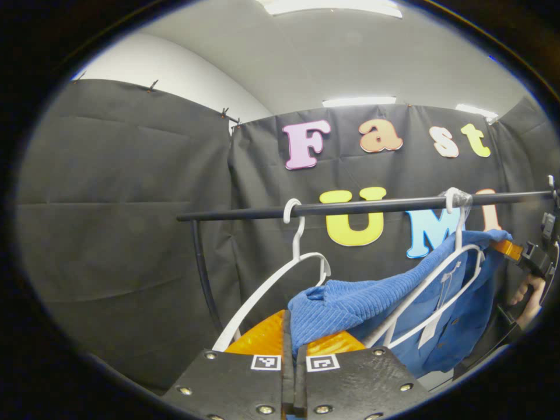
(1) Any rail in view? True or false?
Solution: True
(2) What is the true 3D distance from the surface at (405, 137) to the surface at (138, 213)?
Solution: About 138.9 cm
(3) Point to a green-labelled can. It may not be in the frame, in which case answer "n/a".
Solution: n/a
